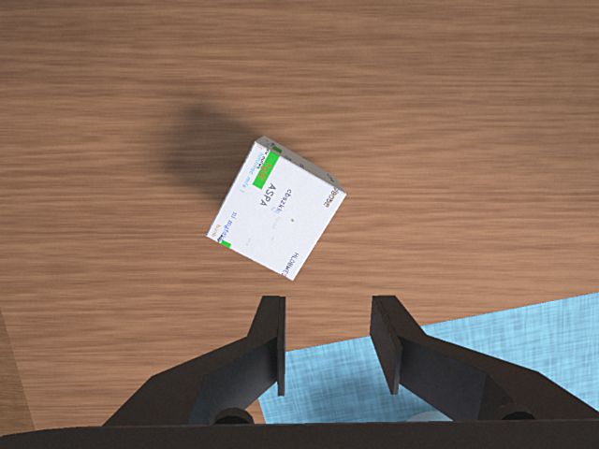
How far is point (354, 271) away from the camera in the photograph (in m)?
0.282

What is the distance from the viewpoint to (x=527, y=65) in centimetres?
23.8

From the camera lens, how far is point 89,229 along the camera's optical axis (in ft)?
0.884

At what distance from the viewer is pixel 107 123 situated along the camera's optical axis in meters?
0.246

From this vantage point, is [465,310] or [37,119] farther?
[465,310]

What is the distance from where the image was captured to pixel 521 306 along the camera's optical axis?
0.293m

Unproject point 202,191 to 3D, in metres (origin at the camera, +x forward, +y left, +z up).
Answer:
(0.261, 0.072, 0.025)

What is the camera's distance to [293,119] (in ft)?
0.810

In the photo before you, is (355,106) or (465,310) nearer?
(355,106)

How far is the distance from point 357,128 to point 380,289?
13.0 centimetres

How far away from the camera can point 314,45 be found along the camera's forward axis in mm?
233

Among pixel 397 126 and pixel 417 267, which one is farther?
pixel 417 267

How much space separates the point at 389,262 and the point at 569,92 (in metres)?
0.173

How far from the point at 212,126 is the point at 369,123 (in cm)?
11.1

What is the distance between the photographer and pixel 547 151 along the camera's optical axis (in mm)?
255

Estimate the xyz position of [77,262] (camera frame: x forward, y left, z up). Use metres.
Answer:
(0.277, 0.176, -0.030)

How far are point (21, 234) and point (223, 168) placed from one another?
0.545ft

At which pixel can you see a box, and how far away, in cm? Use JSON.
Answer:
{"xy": [276, 208], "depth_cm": 20.0}
